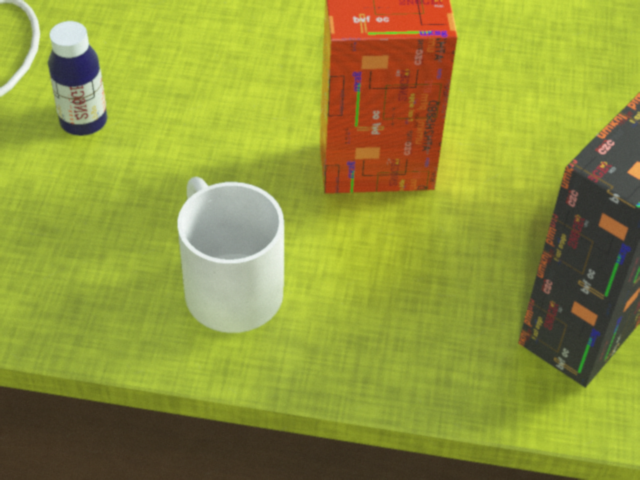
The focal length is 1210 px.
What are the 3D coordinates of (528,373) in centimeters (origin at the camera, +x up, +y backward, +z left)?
(-10.2, -92.9, -15.9)

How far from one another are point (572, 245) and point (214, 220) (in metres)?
0.283

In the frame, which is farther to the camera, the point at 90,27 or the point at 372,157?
the point at 90,27

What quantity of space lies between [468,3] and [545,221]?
11.17 inches

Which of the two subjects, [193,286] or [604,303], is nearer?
[604,303]

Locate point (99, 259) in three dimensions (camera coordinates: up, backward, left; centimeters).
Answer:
(-1.6, -98.8, 17.9)

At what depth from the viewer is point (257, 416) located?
2.997ft

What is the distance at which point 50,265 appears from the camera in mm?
983

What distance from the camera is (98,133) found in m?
1.077

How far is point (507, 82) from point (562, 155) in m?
0.100

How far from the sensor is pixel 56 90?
40.93 inches

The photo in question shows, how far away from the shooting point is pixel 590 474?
2.945 ft

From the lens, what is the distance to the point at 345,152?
1000 millimetres

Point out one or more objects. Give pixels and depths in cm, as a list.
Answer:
- mug (231,236): 97.2 cm
- bottle (76,80): 102.3 cm

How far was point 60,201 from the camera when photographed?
1026 millimetres

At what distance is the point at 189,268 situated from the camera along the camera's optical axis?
906 mm

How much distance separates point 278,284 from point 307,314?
40mm

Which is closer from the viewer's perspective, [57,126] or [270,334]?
[270,334]
